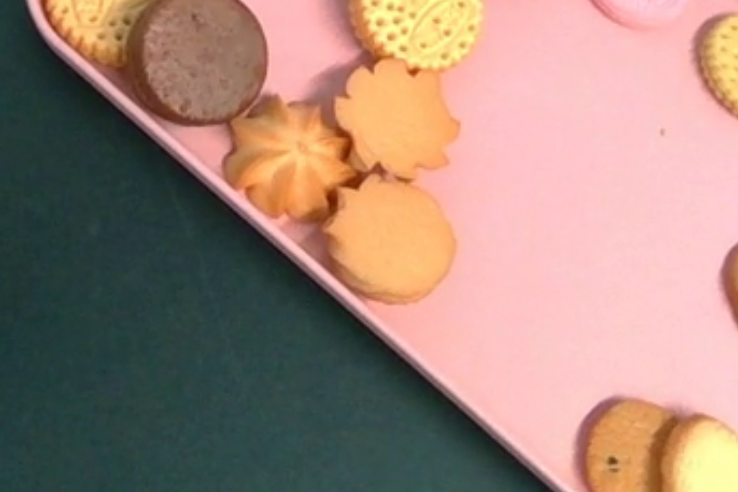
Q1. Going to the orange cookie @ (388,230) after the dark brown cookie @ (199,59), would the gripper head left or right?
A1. Right

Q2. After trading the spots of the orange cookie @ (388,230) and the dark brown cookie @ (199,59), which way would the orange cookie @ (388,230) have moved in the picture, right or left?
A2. Left

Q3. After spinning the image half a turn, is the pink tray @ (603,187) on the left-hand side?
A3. Yes

